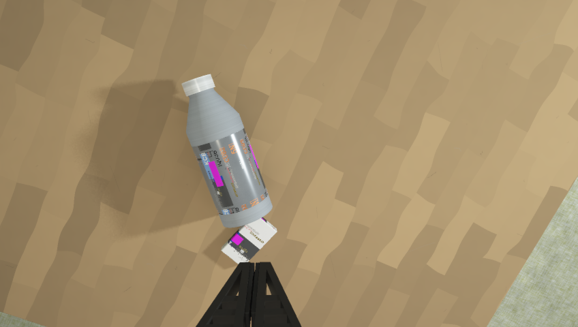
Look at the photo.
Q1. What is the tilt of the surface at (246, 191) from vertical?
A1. approx. 67 degrees

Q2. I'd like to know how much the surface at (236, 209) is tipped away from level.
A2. approx. 9 degrees

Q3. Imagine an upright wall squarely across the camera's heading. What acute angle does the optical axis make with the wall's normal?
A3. approx. 77 degrees

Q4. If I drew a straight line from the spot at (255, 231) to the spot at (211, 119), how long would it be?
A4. approx. 6 in

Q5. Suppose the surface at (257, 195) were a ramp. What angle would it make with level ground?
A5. approx. 45 degrees

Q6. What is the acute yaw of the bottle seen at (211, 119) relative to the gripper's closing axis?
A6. approx. 72 degrees

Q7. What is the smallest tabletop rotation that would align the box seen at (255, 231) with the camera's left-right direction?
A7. approx. 47 degrees

